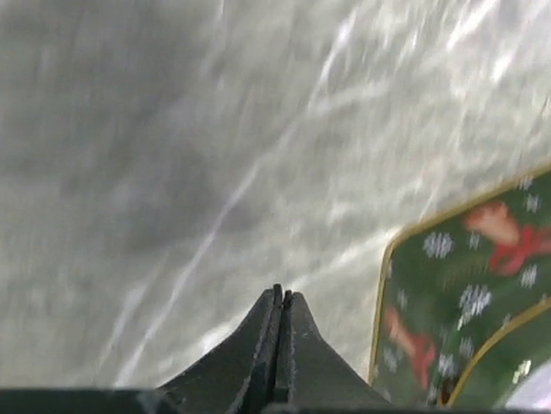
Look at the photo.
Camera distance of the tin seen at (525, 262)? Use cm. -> 19.4 cm.
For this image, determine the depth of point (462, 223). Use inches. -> 8.3 in.
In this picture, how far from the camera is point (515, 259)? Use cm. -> 19.5 cm.
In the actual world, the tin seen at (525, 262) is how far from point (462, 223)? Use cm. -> 3.0 cm.
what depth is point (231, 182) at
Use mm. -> 154 mm.
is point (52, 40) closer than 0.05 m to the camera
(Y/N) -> N.
